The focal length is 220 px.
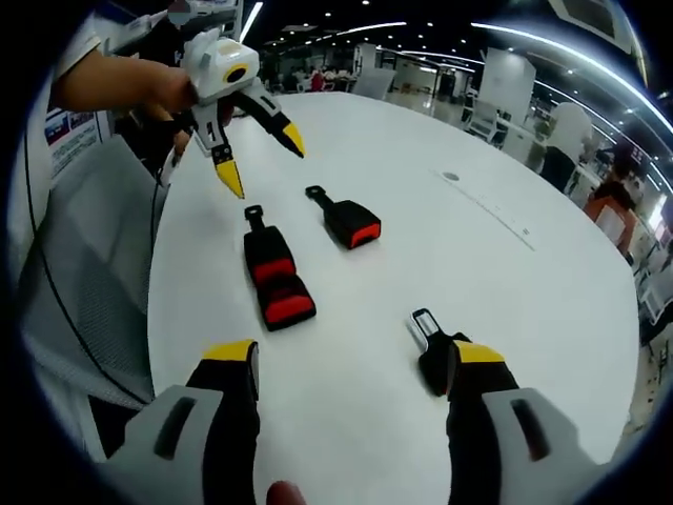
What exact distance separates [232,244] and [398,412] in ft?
0.919

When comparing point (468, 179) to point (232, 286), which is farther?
point (468, 179)

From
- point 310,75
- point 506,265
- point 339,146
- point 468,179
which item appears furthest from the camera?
point 310,75

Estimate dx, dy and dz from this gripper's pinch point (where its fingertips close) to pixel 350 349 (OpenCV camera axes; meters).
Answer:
(0.003, 0.029, 0.068)

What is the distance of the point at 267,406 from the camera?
14.8 cm

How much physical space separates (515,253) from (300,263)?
1.161 feet

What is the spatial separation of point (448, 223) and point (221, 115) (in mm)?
372

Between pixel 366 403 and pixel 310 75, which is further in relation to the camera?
pixel 310 75

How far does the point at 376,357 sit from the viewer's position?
19.0 cm

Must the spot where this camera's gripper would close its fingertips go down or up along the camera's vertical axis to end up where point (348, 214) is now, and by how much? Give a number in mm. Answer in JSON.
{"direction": "up", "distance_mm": 112}

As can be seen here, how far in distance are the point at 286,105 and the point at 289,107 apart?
8.6 centimetres

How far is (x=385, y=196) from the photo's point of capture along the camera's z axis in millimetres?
388

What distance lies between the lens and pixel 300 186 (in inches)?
15.59

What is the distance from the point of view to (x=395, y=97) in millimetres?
4379

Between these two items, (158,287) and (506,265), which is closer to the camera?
(158,287)

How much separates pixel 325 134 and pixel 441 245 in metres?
0.538

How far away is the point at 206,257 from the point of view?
26.2 cm

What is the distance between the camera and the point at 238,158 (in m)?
0.502

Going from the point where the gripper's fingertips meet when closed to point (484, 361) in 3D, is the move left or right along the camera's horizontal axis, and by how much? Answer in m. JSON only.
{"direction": "right", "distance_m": 0.058}

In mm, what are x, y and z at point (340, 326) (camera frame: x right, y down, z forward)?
(-3, 73, 211)

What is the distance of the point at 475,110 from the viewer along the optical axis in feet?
8.178

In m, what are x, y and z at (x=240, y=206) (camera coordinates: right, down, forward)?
(-0.175, -0.077, 0.346)

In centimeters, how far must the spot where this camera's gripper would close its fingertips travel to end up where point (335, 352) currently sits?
7.3

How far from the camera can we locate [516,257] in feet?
0.974

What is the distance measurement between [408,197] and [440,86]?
5.970m

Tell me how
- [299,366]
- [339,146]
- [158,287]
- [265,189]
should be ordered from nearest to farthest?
[299,366] → [158,287] → [265,189] → [339,146]

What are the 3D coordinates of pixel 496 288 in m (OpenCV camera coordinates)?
(0.208, 0.050, 0.250)
